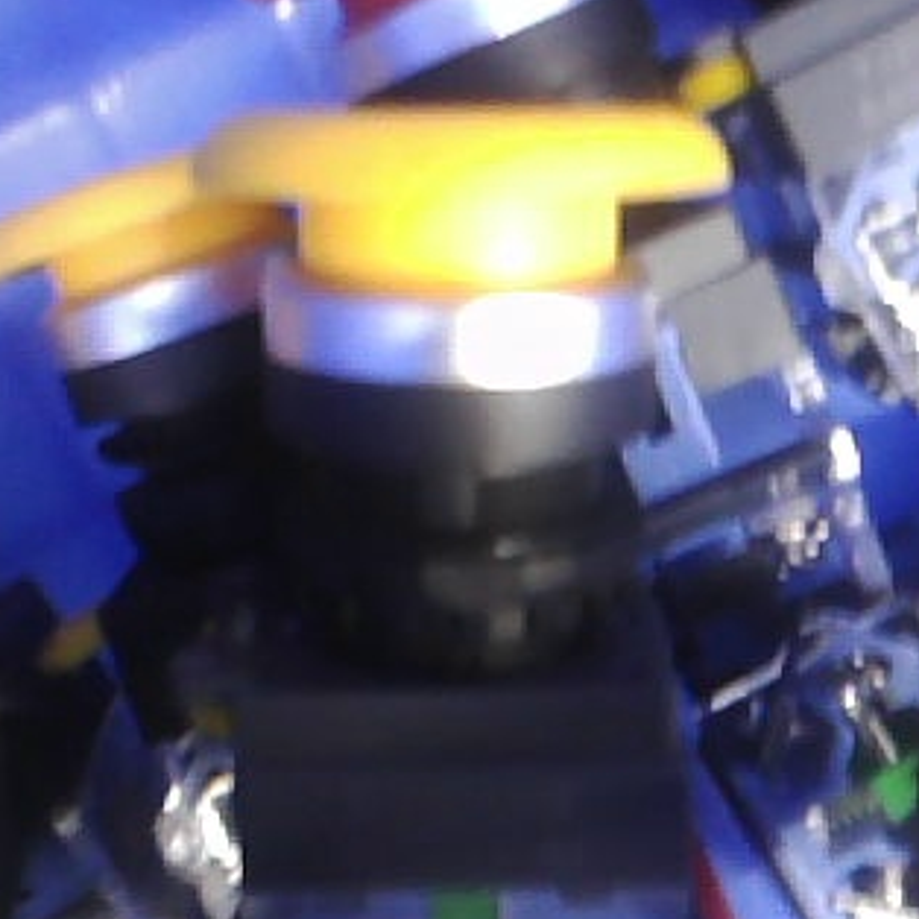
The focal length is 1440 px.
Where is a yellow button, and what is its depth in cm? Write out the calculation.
Location: (419, 197)
Edges: (462, 109), (462, 291)
Size in pixels = 291 - 109 = 182 px
Actual size ~ 1.2 cm
Depth = focal length * actual size / size in pixels = 1440 * 1.2 / 182 = 9.5 cm
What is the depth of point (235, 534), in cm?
13.1
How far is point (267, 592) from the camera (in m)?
0.114
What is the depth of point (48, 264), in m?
0.129
